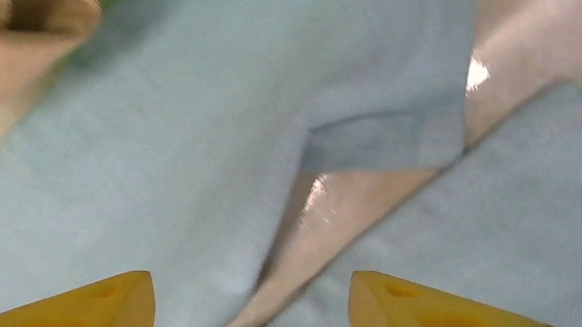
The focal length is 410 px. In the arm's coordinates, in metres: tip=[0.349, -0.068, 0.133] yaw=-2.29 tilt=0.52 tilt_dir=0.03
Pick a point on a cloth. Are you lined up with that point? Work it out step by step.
Cloth: at (488, 235)
Going straight down, the gripper lands at: (337, 189)
Error right in the picture ≈ 0.070 m
Error up in the picture ≈ -0.017 m
Picture right, in the arm's axes = (cos(yaw), sin(yaw)) = (cos(-2.29), sin(-2.29)) = (-0.659, -0.752)
Picture up, in the arm's axes = (-sin(yaw), cos(yaw)) = (0.752, -0.659)
Move = error right × picture right + error up × picture up = 0.070 × (-0.659, -0.752) + (-0.017) × (0.752, -0.659) = (-0.059, -0.041) m
Target = tip + move = (0.349, -0.068) + (-0.059, -0.041) = (0.290, -0.109) m
Distance to move = √((-0.059)² + (-0.041)²) = 0.072 m
Lined up (within 0.02 m)? 0.072 ≥ 0.02, so no
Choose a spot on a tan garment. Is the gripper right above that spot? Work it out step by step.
Tan garment: at (6, 4)
Going straight down, the gripper lands at: (337, 189)
Error right in the picture ≈ -0.112 m
Error up in the picture ≈ 0.080 m
Picture right, in the arm's axes = (cos(yaw), sin(yaw)) = (cos(-2.29), sin(-2.29)) = (-0.659, -0.752)
Picture up, in the arm's axes = (-sin(yaw), cos(yaw)) = (0.752, -0.659)
Move = error right × picture right + error up × picture up = -0.112 × (-0.659, -0.752) + 0.080 × (0.752, -0.659) = (0.134, 0.032) m
Target = tip + move = (0.349, -0.068) + (0.134, 0.032) = (0.483, -0.036) m
Distance to move = √(0.134² + 0.032²) = 0.138 m
Lined up (within 0.02 m)? 0.138 ≥ 0.02, so no
